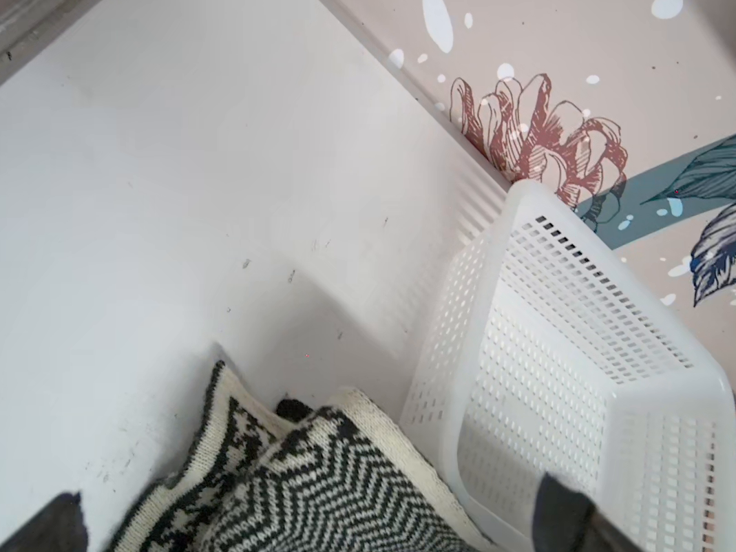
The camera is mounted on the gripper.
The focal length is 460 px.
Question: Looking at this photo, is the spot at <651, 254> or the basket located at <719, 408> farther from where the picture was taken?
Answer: The spot at <651, 254>.

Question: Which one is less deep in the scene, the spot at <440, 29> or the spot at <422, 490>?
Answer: The spot at <422, 490>.

